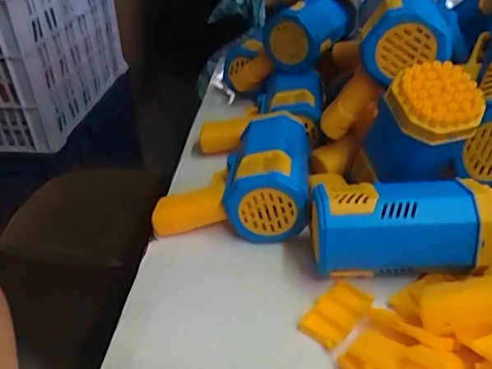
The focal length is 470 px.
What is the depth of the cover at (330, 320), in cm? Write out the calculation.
Edges: (357, 288), (314, 339)
Actual span ≈ 5.5 cm
Apparent span = √((357 - 314)² + (339 - 288)²) = 67 px
Distance from the camera = focal length · actual span / apparent span = 470 · 5.5 / 67 = 38.6 cm
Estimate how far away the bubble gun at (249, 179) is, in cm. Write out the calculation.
Edges: (152, 215), (308, 214)
Actual span ≈ 16.6 cm
Apparent span = √((308 - 152)² + (215 - 214)²) = 156 px
Distance from the camera = focal length · actual span / apparent span = 470 · 16.6 / 156 = 50.0 cm
